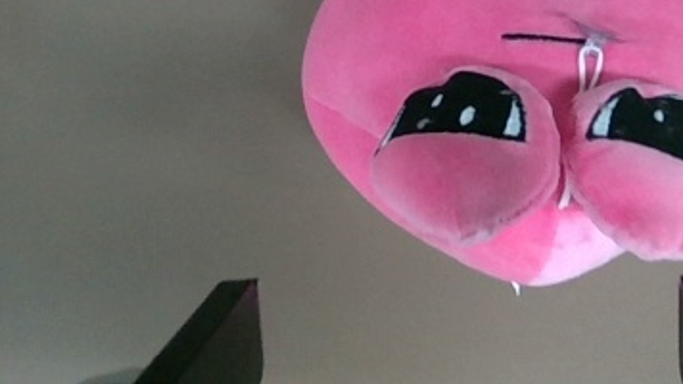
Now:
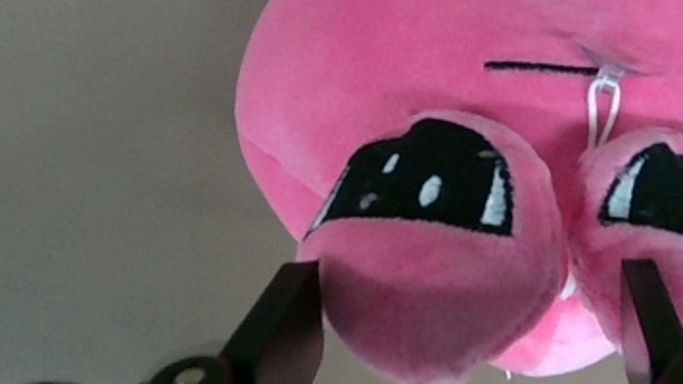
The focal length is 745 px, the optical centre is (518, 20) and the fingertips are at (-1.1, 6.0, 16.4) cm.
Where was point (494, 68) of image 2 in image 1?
[508, 38]
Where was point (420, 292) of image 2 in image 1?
[463, 176]
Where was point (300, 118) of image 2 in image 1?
[360, 79]
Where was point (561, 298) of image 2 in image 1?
[559, 205]
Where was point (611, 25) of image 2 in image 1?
[596, 9]
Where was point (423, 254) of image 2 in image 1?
[464, 153]
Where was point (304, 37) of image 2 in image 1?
[362, 18]
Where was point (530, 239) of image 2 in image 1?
[538, 144]
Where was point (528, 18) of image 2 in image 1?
[534, 2]
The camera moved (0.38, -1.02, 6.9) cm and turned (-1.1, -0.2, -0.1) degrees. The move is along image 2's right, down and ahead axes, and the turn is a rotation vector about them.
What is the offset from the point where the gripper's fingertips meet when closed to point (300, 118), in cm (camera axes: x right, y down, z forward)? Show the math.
Match in image 1: (360, 79)
Lens distortion: small
Corrected for the turn = (360, 79) rotated by (1.1, 0.2, 0.1) degrees = (363, 64)
Disparity in x = 363 - 300 = 63 px
Pixels from centre = 363 - 518 = -155 px
Depth = (focal length × move right - pixels from centre × move ahead) / disparity = (745 × 0.38 - (-155) × 6.9) / 63 = (283.1 - (-1069.5)) / 63 = 1352.6 / 63 = 21.5 cm
Right of the camera = (x - centre x) × depth / focal length = (300 - 518) × 21.5 / 745 = -6.3 cm
Down from the camera = (y - centre y) × depth / focal length = (118 - 20) × 21.5 / 745 = 2.8 cm
Offset = (right, down, depth) - fingertips = (-6.3, 2.8, 21.5) - (-1.1, 6.0, 16.4) = (-5.2, -3.2, 5.1) cm
Between the fingers? no
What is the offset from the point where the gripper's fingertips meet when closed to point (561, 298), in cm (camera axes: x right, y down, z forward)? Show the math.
Match in image 1: (559, 205)
Lens distortion: small
Corrected for the turn = (559, 205) rotated by (1.1, 0.2, 0.1) degrees = (561, 190)
Disparity in y = 190 - 298 = -108 px
Pixels from centre = 190 - 20 = 170 px
Depth = (focal length × move down - pixels from centre × move ahead) / disparity = (745 × (-1.02) - 170 × 6.9) / (-108) = (-759.9 - 1173) / (-108) = -1932.9 / (-108) = 17.9 cm
Right of the camera = (x - centre x) × depth / focal length = (561 - 518) × 17.9 / 745 = 1.0 cm
Down from the camera = (y - centre y) × depth / focal length = (298 - 20) × 17.9 / 745 = 6.7 cm
Offset = (right, down, depth) - fingertips = (1.0, 6.7, 17.9) - (-1.1, 6.0, 16.4) = (2.1, 0.7, 1.5) cm
Between the fingers? maybe
